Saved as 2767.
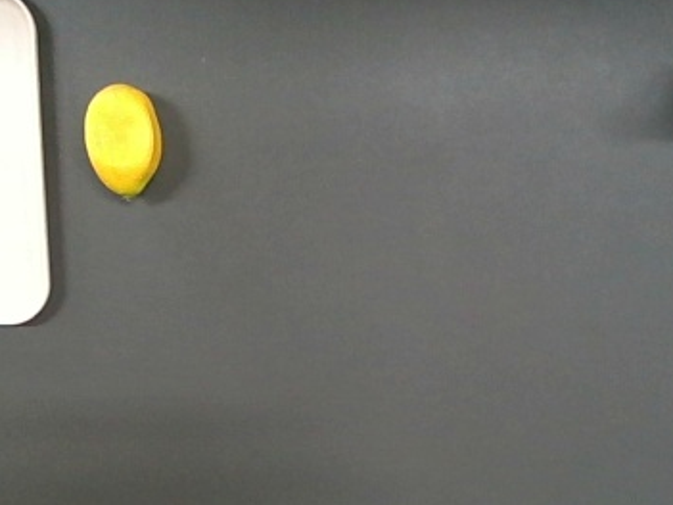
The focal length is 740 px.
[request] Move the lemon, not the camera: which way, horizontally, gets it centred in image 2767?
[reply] Right.
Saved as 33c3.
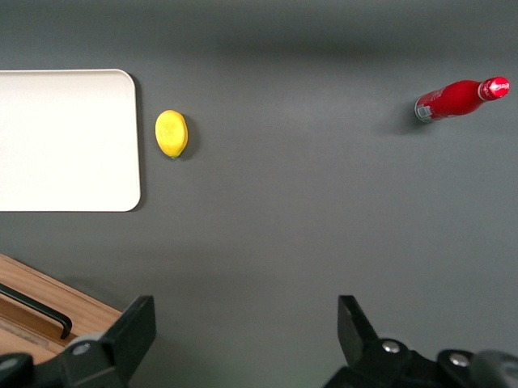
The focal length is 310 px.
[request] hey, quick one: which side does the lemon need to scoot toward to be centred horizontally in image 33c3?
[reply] Right.
